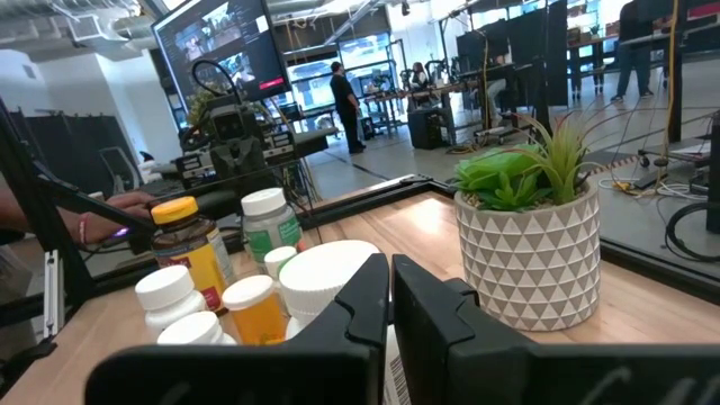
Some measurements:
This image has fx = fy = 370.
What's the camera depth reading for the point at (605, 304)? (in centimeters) 36.4 cm
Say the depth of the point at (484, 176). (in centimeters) 35.4 cm
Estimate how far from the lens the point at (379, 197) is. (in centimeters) 83.4 cm
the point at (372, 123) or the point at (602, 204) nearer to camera The point at (602, 204)
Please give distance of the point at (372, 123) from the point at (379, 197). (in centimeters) 535.0 cm
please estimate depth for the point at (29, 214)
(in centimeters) 62.1 cm
